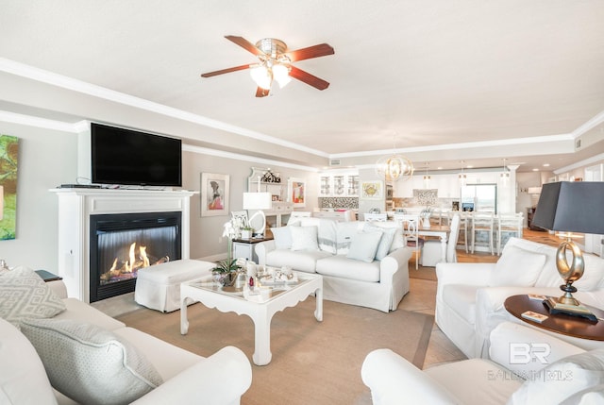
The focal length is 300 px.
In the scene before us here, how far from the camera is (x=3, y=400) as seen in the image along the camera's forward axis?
681mm

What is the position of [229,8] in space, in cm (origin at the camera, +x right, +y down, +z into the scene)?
(-49, -131, 203)

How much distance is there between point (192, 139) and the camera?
463cm

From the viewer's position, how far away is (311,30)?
2.27 m

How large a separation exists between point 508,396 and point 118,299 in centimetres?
402

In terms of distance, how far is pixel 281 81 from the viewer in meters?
2.36

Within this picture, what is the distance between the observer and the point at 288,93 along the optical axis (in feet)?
12.0

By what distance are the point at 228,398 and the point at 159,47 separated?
8.69 ft

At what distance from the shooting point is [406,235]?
5395 mm

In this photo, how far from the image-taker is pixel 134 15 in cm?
210

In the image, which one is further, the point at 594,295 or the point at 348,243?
the point at 348,243

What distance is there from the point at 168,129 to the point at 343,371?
3.77 meters

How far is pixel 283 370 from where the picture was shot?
7.18ft

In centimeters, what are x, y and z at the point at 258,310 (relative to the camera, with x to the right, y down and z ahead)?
(-33, 82, 229)

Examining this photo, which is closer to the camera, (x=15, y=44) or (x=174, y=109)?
(x=15, y=44)

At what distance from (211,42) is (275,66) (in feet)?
1.93

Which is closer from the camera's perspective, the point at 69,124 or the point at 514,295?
the point at 514,295

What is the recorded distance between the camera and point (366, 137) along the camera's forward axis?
595cm

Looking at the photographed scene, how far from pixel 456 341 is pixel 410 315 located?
75 cm

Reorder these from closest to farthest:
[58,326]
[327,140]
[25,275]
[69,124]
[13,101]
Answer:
[58,326] < [25,275] < [13,101] < [69,124] < [327,140]

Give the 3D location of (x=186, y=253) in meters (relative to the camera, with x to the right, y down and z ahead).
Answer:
(-1.77, 0.78, 4.59)

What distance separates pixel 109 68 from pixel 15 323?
244 cm

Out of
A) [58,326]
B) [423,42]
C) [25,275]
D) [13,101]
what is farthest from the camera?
[13,101]
